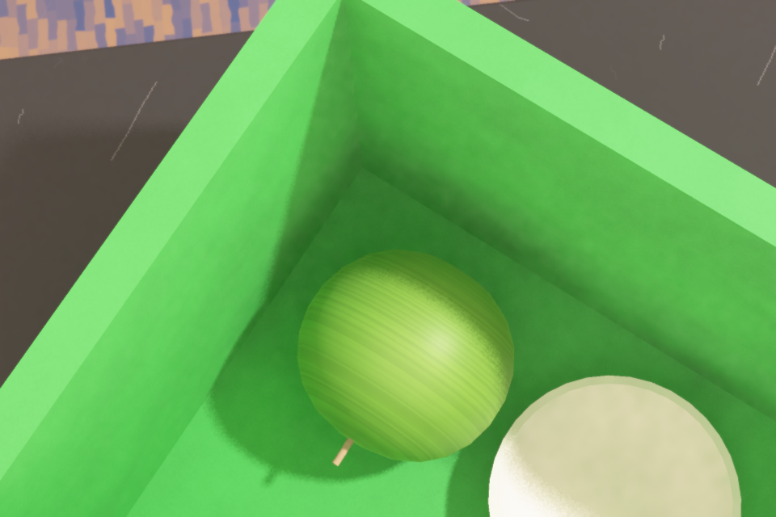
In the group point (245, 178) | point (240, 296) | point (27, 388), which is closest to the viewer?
point (27, 388)

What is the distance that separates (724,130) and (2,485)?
32.2 cm

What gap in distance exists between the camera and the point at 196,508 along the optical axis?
51.1 centimetres

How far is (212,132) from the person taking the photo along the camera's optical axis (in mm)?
369

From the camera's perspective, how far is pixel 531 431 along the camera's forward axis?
502 millimetres

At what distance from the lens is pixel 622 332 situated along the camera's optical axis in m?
0.52

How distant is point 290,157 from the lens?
430mm

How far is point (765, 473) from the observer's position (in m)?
0.51

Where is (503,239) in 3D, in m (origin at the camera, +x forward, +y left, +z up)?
(0.512, -0.043, 0.007)

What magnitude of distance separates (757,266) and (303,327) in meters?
0.16

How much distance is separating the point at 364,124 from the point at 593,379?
12.4 cm

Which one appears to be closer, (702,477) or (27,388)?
(27,388)

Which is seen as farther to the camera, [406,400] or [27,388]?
[406,400]

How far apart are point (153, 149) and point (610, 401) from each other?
205 millimetres

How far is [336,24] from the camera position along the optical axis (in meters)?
0.39

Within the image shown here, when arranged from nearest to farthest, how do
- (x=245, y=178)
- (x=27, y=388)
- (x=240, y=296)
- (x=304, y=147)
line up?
(x=27, y=388), (x=245, y=178), (x=304, y=147), (x=240, y=296)

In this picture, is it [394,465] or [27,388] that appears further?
[394,465]

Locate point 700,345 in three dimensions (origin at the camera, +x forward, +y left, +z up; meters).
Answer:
(0.483, -0.110, -0.031)

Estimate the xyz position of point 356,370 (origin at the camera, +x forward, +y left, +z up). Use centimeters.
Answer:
(45.0, 1.0, -3.7)

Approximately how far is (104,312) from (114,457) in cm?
10.0

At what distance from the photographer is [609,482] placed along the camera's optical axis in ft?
1.66

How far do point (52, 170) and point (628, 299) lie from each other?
0.761 ft

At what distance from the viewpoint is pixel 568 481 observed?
50.7cm
